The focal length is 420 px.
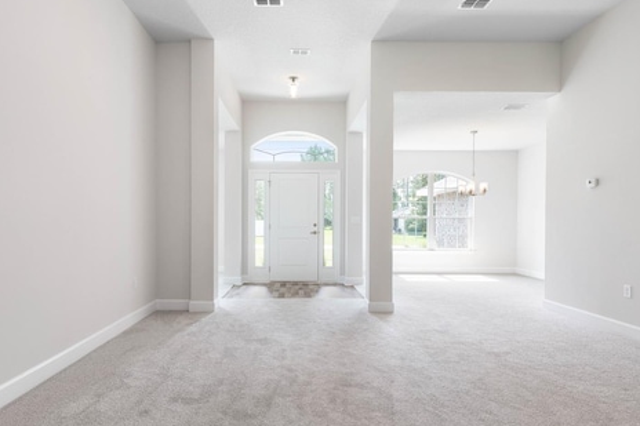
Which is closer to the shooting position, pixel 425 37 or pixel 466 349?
pixel 466 349

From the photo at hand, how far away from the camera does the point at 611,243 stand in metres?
4.32

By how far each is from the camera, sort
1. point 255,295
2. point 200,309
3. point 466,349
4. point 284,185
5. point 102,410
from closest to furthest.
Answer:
point 102,410
point 466,349
point 200,309
point 255,295
point 284,185

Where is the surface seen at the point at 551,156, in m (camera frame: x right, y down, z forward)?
(2.75, -0.67, 5.30)

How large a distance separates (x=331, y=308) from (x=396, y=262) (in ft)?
16.2

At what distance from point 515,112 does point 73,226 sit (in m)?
6.42

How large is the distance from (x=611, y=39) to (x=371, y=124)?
2.40m

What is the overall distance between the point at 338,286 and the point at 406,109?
3.05m

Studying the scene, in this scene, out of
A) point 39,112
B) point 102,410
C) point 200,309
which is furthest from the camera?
point 200,309

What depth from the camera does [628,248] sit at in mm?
4115

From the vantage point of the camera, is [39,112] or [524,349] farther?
[524,349]

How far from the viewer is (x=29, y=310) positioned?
2420 mm

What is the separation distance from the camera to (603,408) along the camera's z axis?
7.92ft

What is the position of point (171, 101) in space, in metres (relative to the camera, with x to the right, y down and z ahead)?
(-1.74, -1.30, 4.85)

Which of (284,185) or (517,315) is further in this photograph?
(284,185)

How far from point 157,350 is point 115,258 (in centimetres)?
98

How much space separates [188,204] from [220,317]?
1.36 meters

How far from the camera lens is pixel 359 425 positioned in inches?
82.1

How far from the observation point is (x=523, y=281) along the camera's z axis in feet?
27.5

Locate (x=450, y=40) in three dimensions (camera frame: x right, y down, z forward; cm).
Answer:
(148, -198, 505)

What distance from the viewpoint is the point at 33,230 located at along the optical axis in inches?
96.7

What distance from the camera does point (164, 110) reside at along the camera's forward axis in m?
4.84

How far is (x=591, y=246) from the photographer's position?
4603mm
